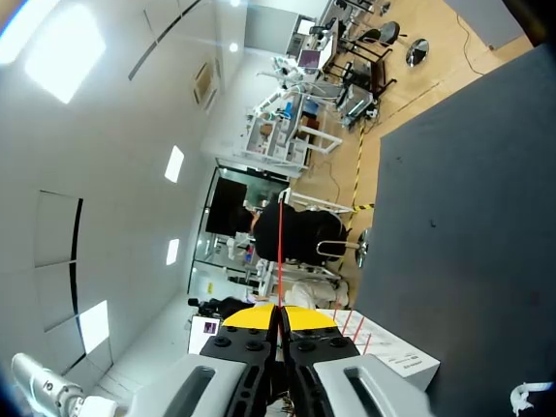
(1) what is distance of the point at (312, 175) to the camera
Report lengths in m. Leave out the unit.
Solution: 4.015
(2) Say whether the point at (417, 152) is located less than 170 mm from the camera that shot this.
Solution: no
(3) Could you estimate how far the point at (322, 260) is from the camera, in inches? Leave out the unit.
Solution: 56.9
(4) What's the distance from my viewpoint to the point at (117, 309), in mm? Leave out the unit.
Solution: 2018
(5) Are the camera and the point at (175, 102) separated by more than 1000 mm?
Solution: yes
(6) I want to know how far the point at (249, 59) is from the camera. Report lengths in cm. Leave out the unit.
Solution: 452.5
